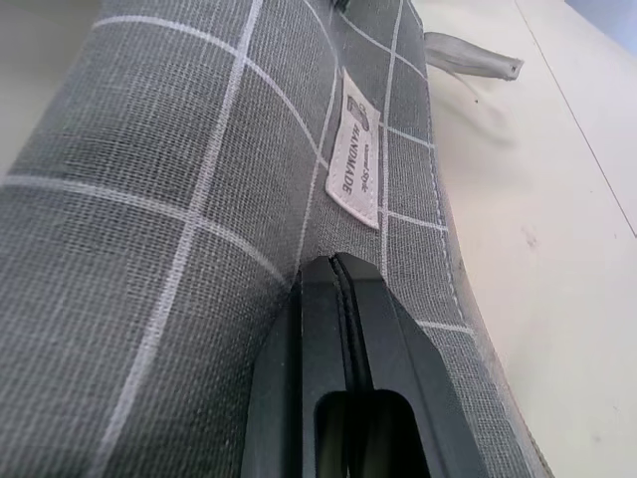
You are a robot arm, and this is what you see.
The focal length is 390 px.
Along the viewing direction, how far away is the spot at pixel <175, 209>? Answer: 2.8 in
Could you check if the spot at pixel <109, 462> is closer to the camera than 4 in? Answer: yes
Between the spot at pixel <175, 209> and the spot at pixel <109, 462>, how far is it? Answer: 1.6 in
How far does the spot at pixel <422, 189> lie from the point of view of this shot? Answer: 5.3 in
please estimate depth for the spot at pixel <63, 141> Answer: 2.7 in
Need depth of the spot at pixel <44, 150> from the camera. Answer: 2.7 in
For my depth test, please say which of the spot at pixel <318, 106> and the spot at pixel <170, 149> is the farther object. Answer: the spot at pixel <318, 106>
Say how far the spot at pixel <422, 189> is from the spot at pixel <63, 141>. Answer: 4.1 in
